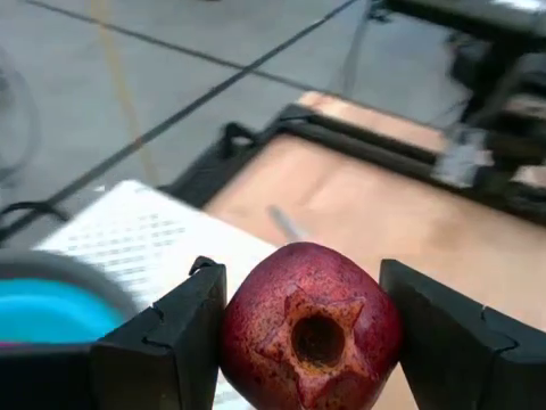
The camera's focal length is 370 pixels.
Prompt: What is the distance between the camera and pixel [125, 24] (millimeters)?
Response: 3363 millimeters

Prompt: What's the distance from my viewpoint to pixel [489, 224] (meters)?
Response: 0.540 meters

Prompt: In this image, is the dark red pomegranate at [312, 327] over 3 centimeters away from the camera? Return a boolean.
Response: true

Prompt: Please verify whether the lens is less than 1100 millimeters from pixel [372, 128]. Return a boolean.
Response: true

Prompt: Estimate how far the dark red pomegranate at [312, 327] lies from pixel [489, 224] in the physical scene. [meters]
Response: 0.554 meters

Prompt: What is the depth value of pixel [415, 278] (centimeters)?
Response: 9.2 centimeters

